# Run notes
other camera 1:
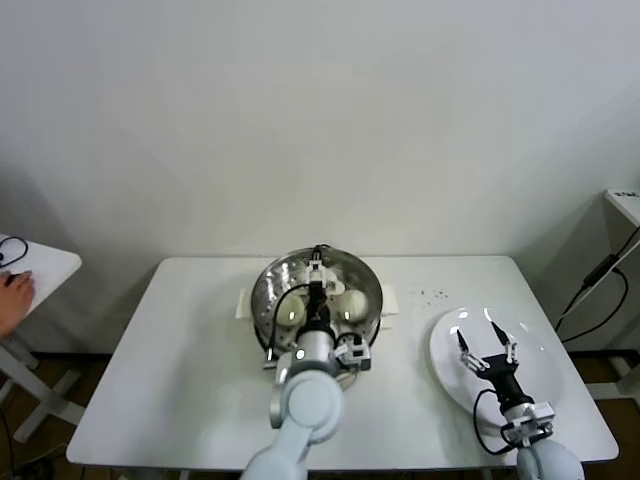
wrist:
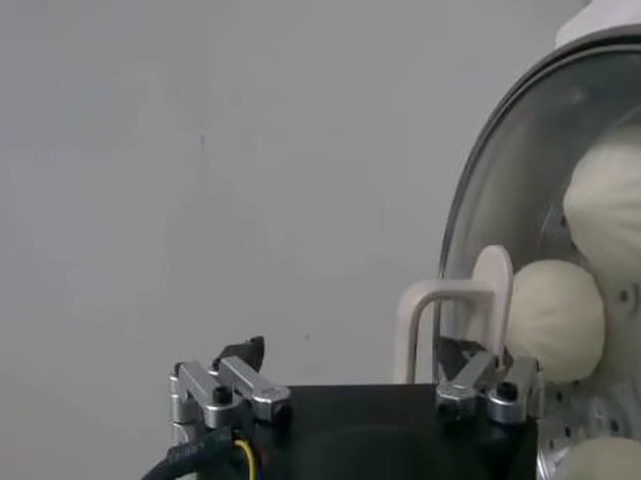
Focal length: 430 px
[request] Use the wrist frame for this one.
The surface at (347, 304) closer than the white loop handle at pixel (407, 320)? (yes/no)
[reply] no
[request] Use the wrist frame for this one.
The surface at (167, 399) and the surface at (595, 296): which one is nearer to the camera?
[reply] the surface at (595, 296)
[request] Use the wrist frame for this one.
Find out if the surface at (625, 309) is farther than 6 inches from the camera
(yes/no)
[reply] yes
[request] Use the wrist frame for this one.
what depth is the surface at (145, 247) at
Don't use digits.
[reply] twenty inches
